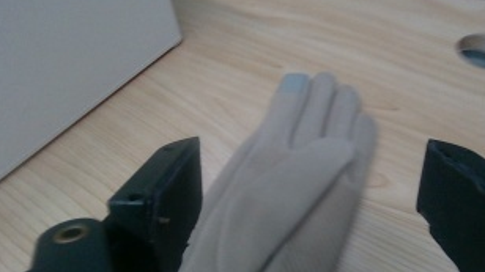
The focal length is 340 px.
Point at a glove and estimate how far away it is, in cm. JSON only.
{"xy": [268, 236], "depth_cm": 19.2}
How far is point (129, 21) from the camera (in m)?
0.255
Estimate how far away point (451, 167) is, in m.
0.083
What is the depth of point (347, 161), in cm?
20.6
